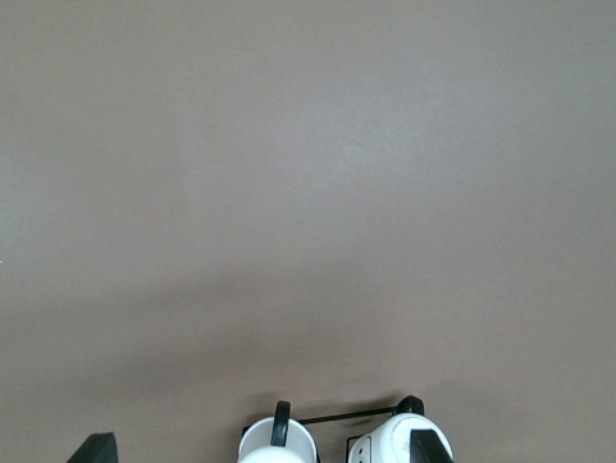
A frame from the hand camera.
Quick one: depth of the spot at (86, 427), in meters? The spot at (86, 427) lies at roughly 0.652 meters from the camera.
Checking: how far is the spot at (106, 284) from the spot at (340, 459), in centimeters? The segment joining the spot at (106, 284) and the spot at (340, 459) has a length of 39.2 centimeters.
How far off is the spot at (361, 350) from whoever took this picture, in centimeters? From where the picture was taken, the spot at (361, 350) is about 64.9 centimeters away.
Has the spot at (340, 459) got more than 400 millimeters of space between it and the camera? Yes
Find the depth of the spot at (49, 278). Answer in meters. The z-distance from the camera to the spot at (49, 278) is 0.633 meters.
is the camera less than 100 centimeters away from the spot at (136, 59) Yes
